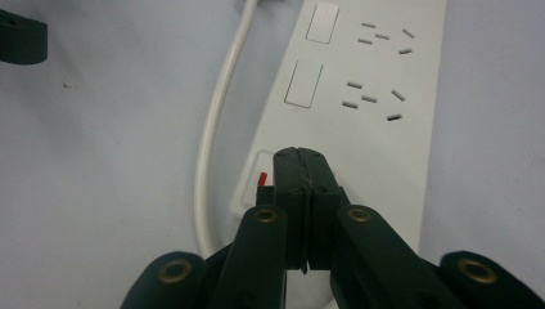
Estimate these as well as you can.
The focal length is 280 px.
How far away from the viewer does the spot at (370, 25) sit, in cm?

16.3 cm

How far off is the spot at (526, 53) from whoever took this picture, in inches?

7.2 in

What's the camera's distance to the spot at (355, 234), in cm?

6.3 cm

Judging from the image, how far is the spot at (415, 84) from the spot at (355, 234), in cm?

11.8 cm

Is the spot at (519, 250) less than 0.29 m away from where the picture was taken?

yes

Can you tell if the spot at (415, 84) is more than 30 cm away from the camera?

no

